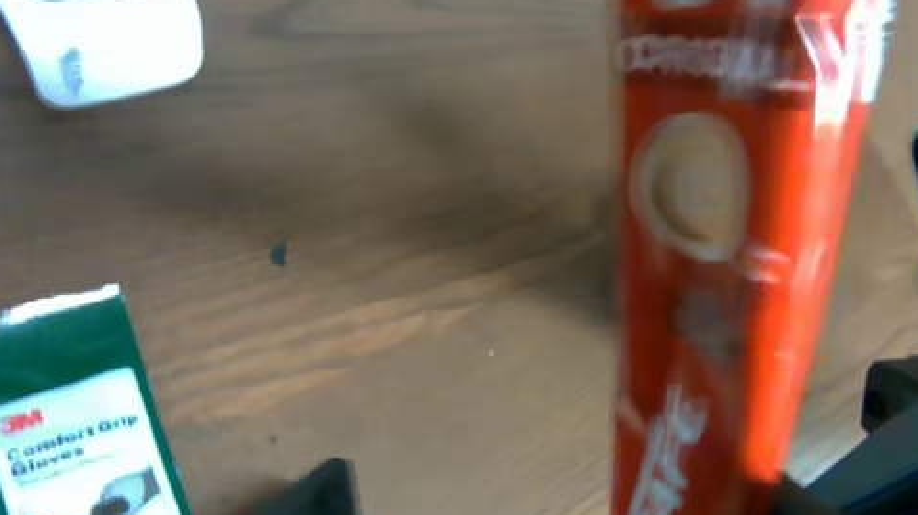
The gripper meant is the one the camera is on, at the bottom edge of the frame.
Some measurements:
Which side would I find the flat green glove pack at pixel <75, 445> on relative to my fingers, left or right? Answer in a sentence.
With the gripper as reference, the flat green glove pack at pixel <75, 445> sits to the left.

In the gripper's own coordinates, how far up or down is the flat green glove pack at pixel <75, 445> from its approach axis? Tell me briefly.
Move 130 mm down.

